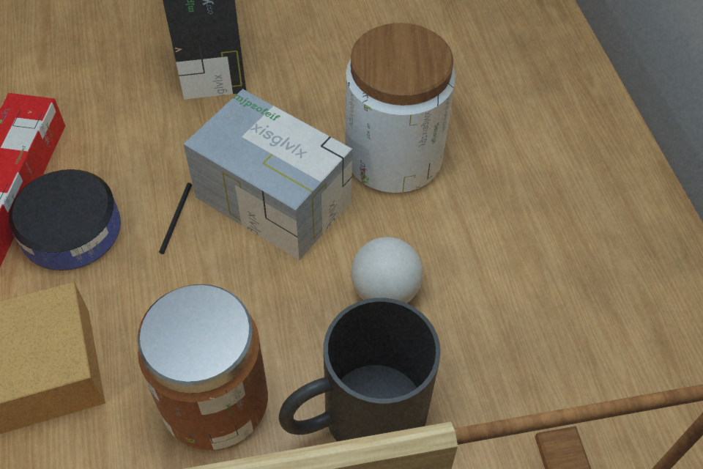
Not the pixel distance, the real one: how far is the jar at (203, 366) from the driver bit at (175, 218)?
225 mm
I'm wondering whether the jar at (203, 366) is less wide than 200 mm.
yep
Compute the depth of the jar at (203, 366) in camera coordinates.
528 mm
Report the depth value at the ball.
638 mm
